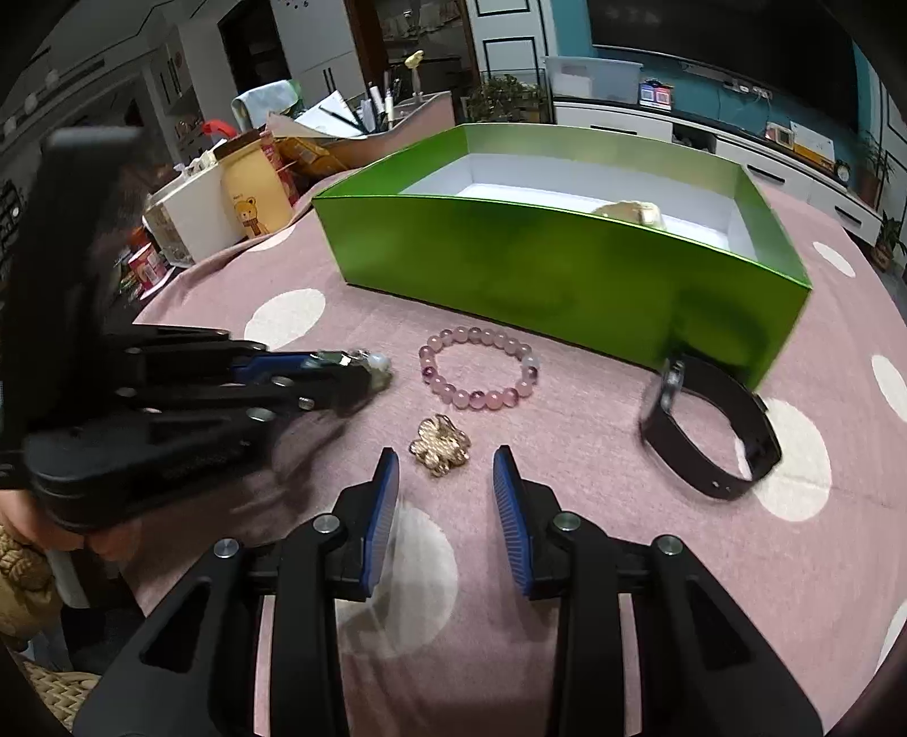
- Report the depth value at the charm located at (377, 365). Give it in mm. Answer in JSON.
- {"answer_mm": 170}
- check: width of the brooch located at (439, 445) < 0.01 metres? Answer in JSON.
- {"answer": false}
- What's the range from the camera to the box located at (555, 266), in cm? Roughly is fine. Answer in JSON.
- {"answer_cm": 14}
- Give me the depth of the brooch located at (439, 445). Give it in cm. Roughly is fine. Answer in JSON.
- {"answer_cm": 14}
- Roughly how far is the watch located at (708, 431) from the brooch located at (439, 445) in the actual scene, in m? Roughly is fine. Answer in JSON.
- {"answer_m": 0.12}
